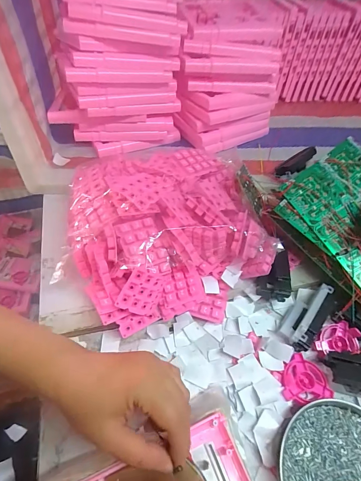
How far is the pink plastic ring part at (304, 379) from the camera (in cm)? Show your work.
Endpoints: (282, 392), (333, 392)
Actual span ~ 5.9 cm
Span in the image = 333 - 282 = 51 px
Focal length ~ 290 px
Depth = focal length * actual span / span in the image = 290 * 5.9 / 51 = 33.5 cm
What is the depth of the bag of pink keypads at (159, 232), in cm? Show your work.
Endpoints: (69, 243), (276, 243)
Actual span ~ 27.6 cm
Span in the image = 276 - 69 = 207 px
Depth = focal length * actual span / span in the image = 290 * 27.6 / 207 = 38.7 cm
